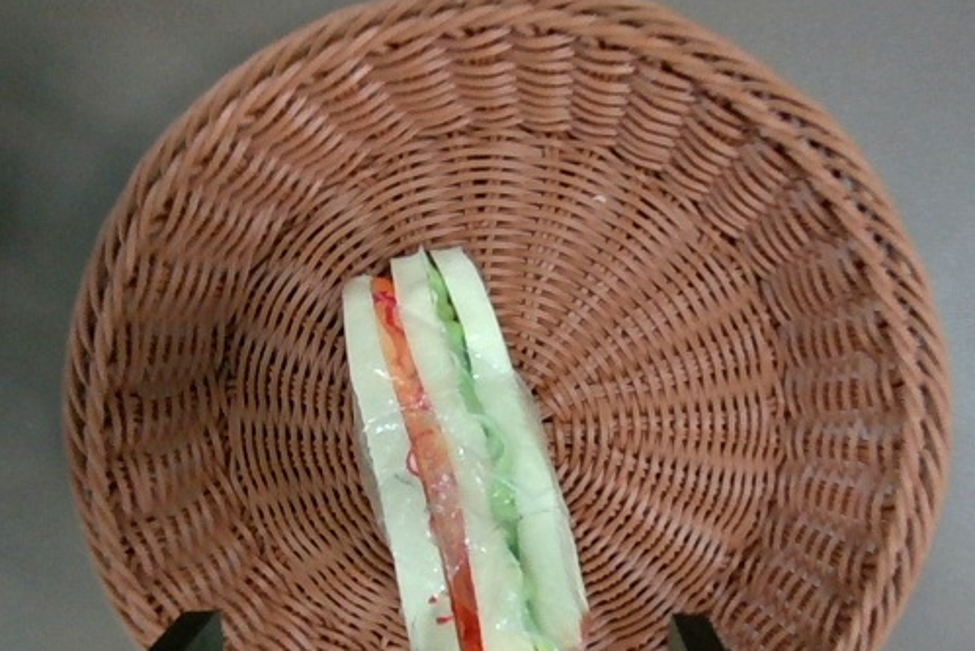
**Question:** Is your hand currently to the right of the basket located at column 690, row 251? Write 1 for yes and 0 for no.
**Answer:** 0

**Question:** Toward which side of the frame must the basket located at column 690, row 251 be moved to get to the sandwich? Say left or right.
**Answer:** Left.

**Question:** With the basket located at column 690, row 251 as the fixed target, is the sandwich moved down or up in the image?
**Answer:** Up.

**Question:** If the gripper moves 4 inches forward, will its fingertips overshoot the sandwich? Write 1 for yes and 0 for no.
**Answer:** 1

